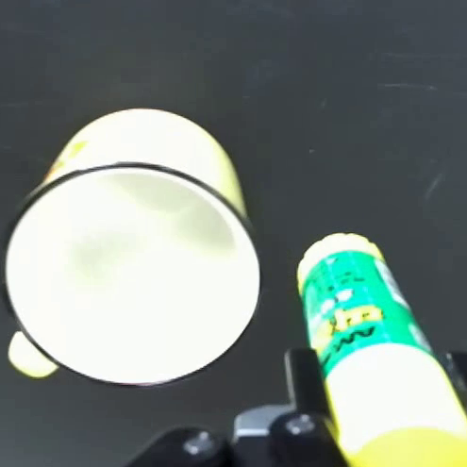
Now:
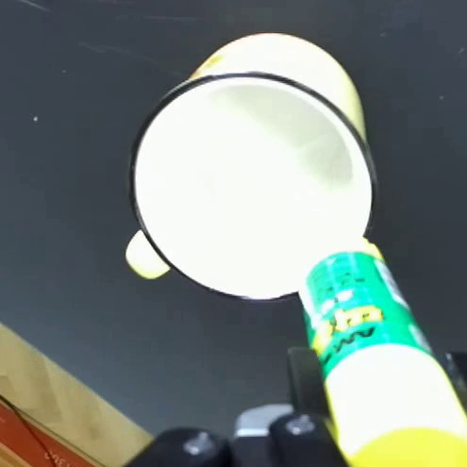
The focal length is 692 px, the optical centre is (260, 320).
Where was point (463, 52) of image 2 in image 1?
[324, 105]
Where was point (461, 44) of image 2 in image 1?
[321, 98]
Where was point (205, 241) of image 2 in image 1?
[93, 333]
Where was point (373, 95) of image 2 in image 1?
[243, 156]
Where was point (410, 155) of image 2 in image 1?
[289, 208]
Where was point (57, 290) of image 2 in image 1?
out of view
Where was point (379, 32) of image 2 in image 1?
[239, 94]
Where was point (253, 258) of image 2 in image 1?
[147, 342]
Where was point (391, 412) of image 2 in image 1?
moved
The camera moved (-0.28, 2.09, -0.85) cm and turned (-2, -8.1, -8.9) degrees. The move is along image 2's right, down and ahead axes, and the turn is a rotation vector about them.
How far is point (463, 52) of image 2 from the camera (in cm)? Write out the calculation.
Same point in image 1: (324, 105)
Lens distortion: small
Corrected for the turn = (324, 105) rotated by (2, 8.1, 8.9) degrees = (462, 93)
Shift in y = 93 - 52 = 41 px
Pixels from centre = 93 - 320 = -227 px
Depth = (focal length * move down - pixels from centre * move ahead) / shift = (692 * 2.09 - (-227) * (-0.85)) / 41 = (1446.28 - 192.95) / 41 = 1253.33 / 41 = 30.6 cm
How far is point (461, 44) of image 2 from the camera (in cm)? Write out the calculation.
Same point in image 1: (321, 98)
Lens distortion: small
Corrected for the turn = (321, 98) rotated by (2, 8.1, 8.9) degrees = (460, 85)
Shift in y = 85 - 44 = 41 px
Pixels from centre = 85 - 320 = -235 px
Depth = (focal length * move down - pixels from centre * move ahead) / shift = (692 * 2.09 - (-235) * (-0.85)) / 41 = (1446.28 - 199.75) / 41 = 1246.53 / 41 = 30.4 cm
